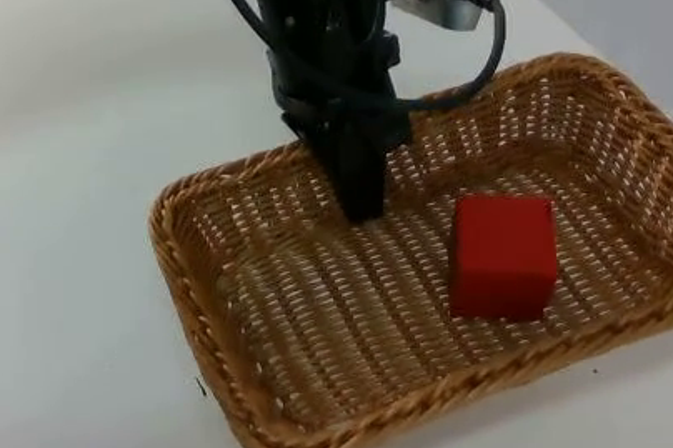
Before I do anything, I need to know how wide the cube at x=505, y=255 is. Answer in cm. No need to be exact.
6 centimetres

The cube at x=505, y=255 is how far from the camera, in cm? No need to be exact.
59 centimetres

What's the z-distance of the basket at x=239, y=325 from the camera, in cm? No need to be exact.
63 centimetres

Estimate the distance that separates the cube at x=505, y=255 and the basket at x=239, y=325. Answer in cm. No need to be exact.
16 centimetres

